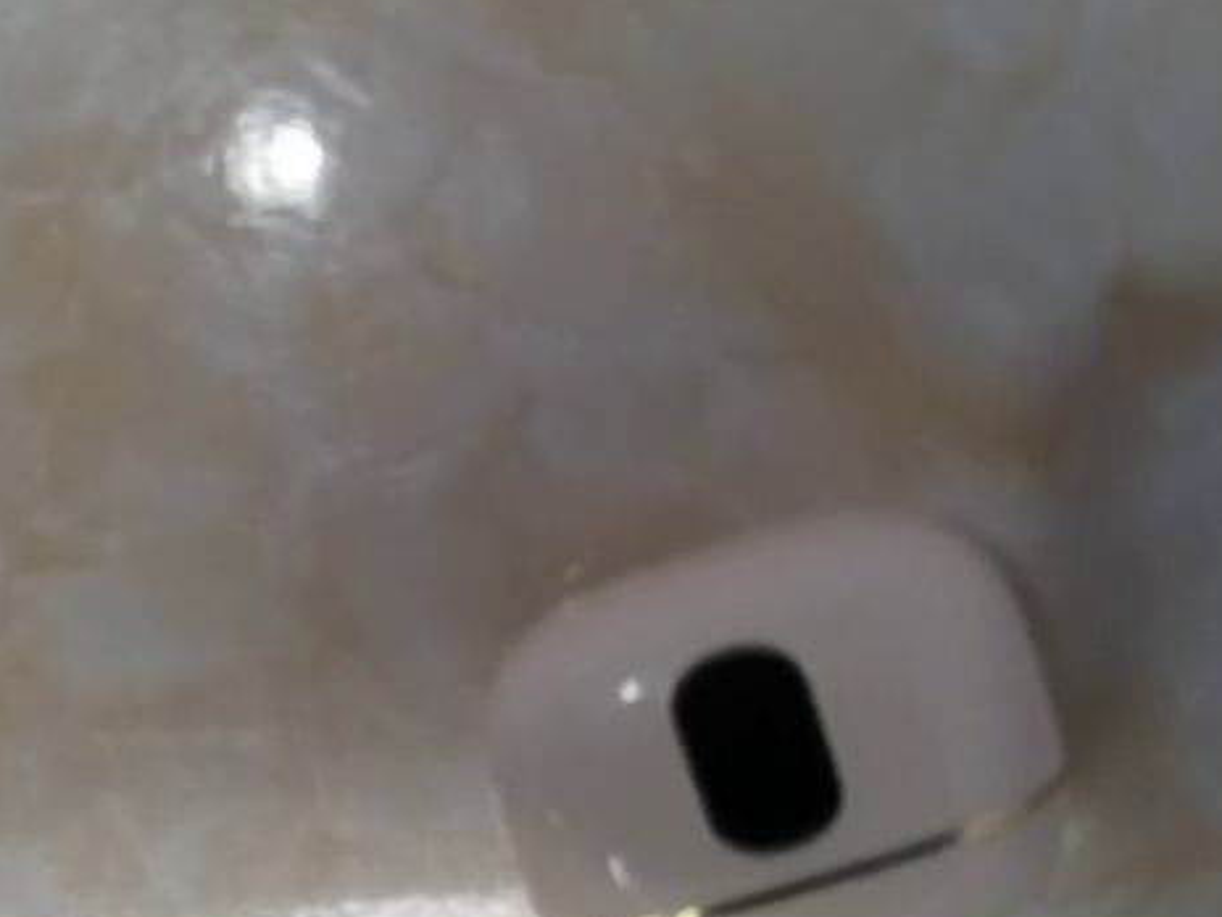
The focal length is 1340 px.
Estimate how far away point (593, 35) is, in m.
0.130
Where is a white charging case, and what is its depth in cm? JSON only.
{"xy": [778, 752], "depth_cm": 11.5}
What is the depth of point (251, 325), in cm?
14.2
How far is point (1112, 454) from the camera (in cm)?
12.6
